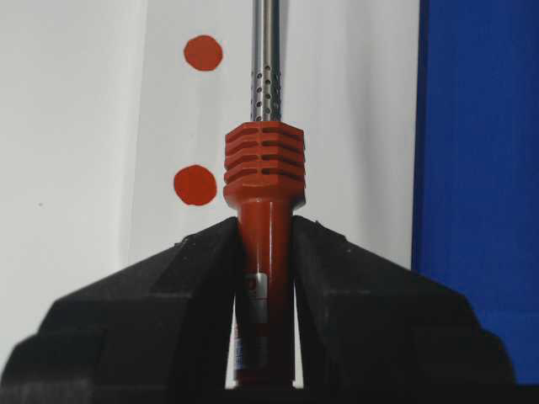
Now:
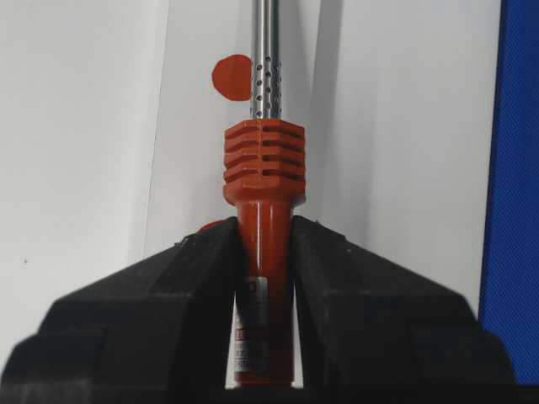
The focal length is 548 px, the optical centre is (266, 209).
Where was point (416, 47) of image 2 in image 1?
[353, 30]
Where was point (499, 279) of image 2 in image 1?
[431, 218]
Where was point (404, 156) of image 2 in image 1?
[346, 118]
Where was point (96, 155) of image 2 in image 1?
[95, 122]
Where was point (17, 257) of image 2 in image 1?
[33, 205]
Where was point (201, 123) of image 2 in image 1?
[177, 91]
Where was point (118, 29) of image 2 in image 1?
[110, 21]
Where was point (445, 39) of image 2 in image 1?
[377, 23]
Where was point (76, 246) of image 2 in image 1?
[80, 196]
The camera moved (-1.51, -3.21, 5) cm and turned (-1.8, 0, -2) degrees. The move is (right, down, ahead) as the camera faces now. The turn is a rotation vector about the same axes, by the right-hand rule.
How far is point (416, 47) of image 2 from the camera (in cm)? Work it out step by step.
Match in image 1: (353, 30)
Lens distortion: small
Without the rotation = (353, 30) rotated by (1.8, 0, 2) degrees = (361, 14)
Disparity in x = 361 − 416 = -55 px
Pixels from centre = 361 − 266 = 95 px
Depth = (focal length × move right − pixels from centre × move ahead) / disparity = (548 × (-1.51) − 95 × 5) / (-55) = (-827.48 − 475) / (-55) = -1302.48 / (-55) = 23.7 cm
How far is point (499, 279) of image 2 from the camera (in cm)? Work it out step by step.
Match in image 1: (431, 218)
Lens distortion: small
Without the rotation = (431, 218) rotated by (1.8, 0, 2) degrees = (431, 207)
Disparity in y = 207 − 279 = -72 px
Pixels from centre = 207 − 209 = -2 px
Depth = (focal length × move down − pixels from centre × move ahead) / disparity = (548 × (-3.21) − (-2) × 5) / (-72) = (-1759.08 − (-10)) / (-72) = -1749.08 / (-72) = 24.3 cm
